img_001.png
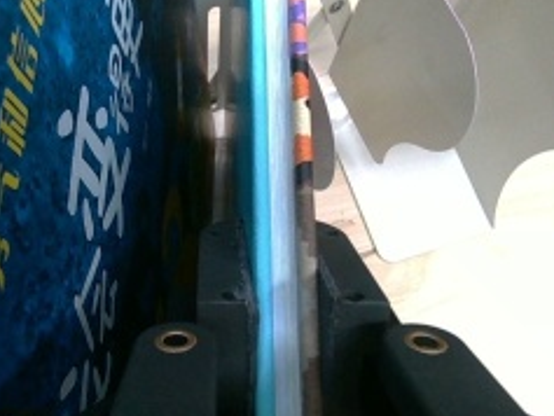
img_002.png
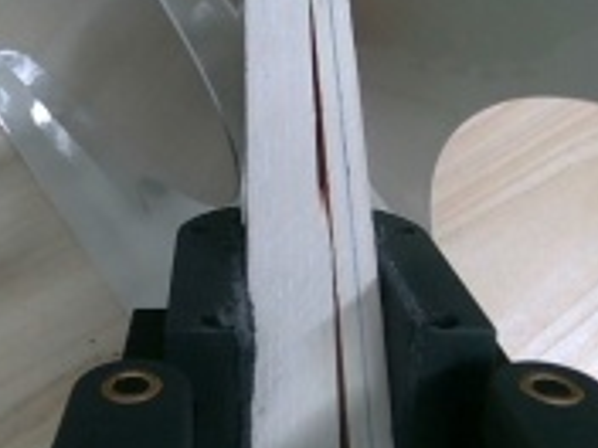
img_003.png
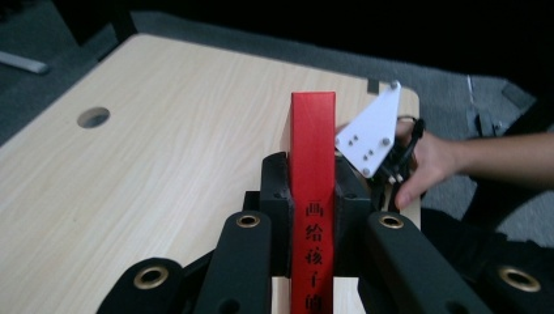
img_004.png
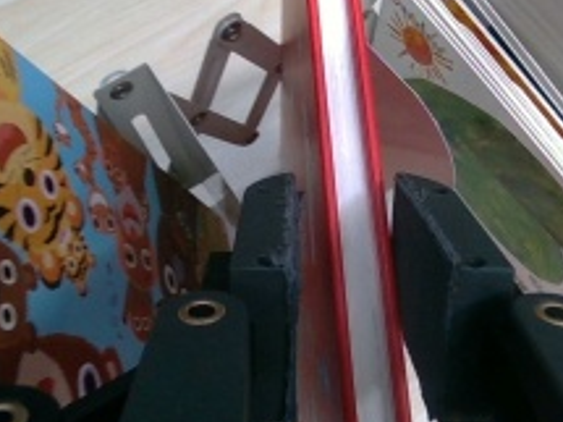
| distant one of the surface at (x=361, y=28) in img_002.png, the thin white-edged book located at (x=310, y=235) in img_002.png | surface at (x=361, y=28) in img_002.png |
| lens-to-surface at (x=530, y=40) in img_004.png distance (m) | 0.24 |
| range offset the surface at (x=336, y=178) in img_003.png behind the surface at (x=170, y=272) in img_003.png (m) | 0.03 |
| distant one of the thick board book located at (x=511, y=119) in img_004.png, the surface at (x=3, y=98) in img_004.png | thick board book located at (x=511, y=119) in img_004.png |
